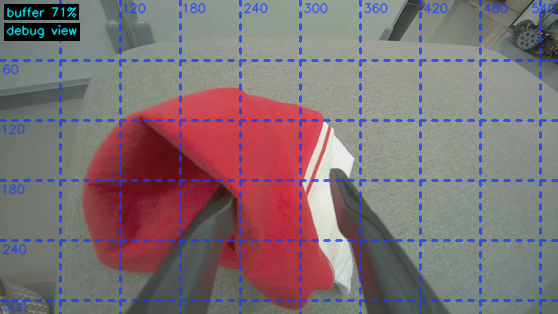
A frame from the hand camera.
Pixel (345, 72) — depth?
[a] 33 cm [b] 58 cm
a
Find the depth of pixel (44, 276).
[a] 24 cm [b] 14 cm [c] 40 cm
c
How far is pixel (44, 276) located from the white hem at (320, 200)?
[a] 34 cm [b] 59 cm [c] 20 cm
b
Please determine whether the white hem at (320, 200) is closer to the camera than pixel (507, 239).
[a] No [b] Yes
b
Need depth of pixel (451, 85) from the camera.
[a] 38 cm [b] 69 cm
a
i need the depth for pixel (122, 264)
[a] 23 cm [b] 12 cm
b
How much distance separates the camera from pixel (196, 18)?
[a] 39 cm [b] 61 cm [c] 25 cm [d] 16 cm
b
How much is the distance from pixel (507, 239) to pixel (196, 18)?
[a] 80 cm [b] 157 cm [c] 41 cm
a
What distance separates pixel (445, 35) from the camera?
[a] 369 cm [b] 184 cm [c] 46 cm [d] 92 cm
b
